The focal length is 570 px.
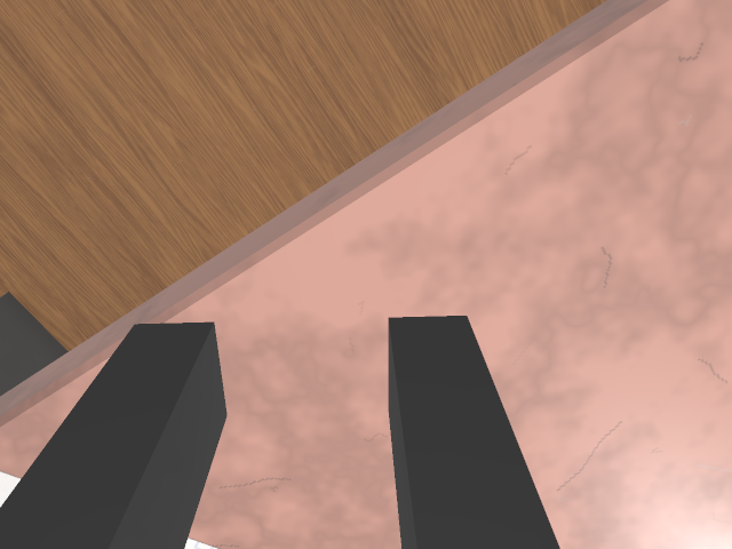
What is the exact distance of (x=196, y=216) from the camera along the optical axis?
1003mm

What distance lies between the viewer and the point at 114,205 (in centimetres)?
99.3

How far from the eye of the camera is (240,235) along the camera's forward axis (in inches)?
40.05

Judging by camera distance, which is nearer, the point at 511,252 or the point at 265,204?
the point at 511,252

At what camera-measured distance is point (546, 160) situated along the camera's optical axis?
5.04 inches

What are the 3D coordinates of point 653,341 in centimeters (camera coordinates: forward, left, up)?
(14.6, -7.4, -1.7)

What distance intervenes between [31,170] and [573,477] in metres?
1.04

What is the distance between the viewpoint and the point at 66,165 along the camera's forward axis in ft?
3.16

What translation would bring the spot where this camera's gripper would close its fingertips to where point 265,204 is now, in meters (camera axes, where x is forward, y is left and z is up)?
(0.892, 0.163, 0.139)

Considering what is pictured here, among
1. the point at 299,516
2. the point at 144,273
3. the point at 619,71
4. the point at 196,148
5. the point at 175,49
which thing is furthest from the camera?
the point at 144,273

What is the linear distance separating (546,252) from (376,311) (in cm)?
4.3

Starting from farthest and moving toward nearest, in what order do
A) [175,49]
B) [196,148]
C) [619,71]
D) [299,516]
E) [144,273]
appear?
[144,273]
[196,148]
[175,49]
[299,516]
[619,71]

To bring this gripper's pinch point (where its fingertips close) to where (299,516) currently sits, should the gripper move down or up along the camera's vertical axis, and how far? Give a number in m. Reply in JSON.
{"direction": "down", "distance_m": 0.054}

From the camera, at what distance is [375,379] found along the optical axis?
0.491ft

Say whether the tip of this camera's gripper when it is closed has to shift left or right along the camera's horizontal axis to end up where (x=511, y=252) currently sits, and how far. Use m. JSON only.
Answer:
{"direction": "right", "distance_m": 0.046}

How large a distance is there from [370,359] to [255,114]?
859 millimetres

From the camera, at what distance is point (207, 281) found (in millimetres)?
142

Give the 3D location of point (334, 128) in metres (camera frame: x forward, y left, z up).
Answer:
(0.948, 0.052, 0.242)

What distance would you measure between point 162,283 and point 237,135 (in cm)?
31.1

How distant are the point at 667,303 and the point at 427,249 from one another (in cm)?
6.2

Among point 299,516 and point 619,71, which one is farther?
point 299,516

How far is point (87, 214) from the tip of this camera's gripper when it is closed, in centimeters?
102.1

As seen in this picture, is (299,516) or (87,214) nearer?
(299,516)

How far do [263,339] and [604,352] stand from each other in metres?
0.09

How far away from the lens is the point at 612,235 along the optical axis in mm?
135

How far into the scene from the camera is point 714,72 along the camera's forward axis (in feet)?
0.40

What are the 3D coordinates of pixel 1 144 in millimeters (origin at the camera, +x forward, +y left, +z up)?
(949, 605, 216)
